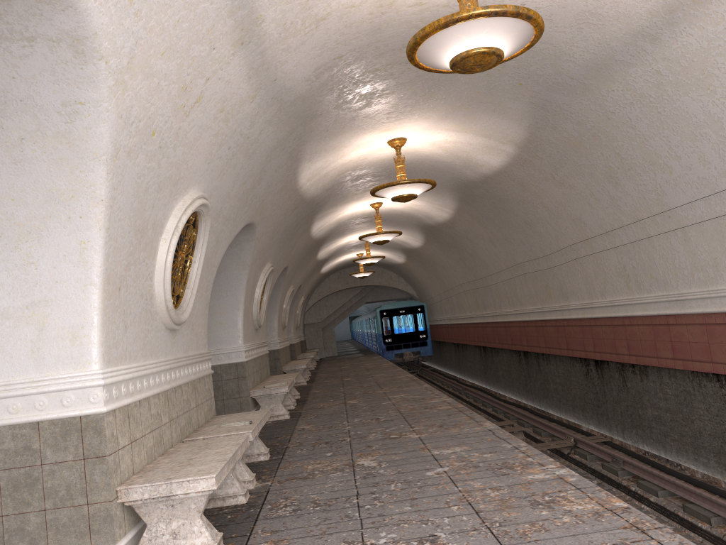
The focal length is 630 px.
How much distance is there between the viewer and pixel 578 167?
834 centimetres

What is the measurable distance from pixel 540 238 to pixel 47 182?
359 inches

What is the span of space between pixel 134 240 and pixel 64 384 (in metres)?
1.08

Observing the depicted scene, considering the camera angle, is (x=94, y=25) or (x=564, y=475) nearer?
(x=94, y=25)

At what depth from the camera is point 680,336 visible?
7.63m

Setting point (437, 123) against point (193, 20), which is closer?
point (193, 20)

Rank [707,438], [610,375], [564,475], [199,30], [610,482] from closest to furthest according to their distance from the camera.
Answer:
[199,30] → [564,475] → [707,438] → [610,482] → [610,375]

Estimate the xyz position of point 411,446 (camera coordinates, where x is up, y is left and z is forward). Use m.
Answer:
(-1.80, -0.50, 6.51)

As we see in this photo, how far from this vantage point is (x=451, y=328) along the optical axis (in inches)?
885

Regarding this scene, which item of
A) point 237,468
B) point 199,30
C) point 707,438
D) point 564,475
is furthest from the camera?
point 707,438

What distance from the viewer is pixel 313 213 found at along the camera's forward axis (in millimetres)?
12213

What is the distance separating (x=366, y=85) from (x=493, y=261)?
27.8 ft

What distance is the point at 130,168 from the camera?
396 cm

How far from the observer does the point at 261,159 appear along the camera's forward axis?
272 inches

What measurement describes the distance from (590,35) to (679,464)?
5530 millimetres

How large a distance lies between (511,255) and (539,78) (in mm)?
6715

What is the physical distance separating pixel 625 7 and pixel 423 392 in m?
7.43

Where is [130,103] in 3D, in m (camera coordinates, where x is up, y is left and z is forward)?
(0.96, 1.33, 3.60)

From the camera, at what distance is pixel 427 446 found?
6.41 metres

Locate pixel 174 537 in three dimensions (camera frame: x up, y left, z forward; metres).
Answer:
(-1.64, 1.17, 3.89)

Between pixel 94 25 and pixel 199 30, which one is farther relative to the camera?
pixel 199 30

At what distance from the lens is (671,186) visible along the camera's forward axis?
692 centimetres

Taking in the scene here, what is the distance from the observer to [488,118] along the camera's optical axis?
27.5 feet
